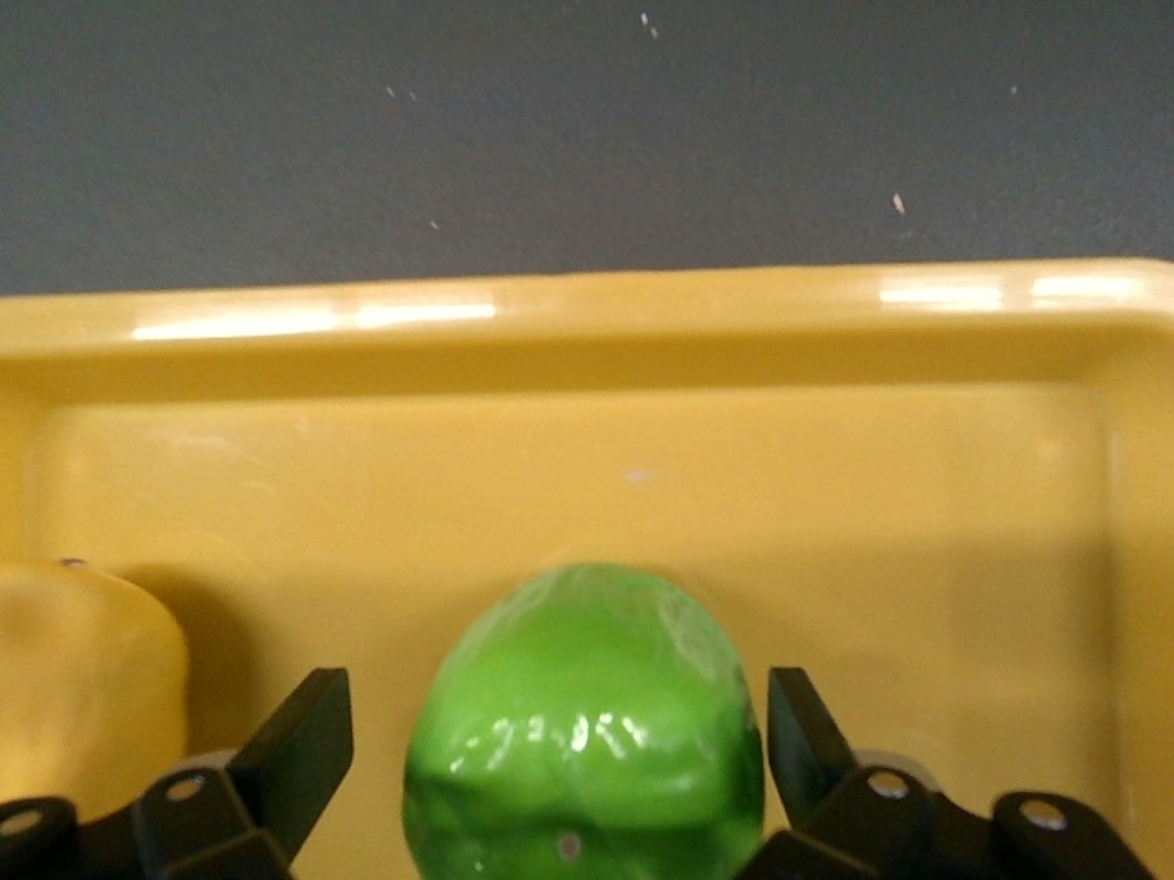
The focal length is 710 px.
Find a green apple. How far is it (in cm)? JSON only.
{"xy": [584, 717], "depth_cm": 12.2}
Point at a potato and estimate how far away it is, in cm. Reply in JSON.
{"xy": [83, 688], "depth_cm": 14.6}
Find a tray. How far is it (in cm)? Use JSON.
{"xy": [553, 330], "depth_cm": 16.9}
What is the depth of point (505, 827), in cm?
12.0
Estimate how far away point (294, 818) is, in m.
0.123
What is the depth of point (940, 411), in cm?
18.1
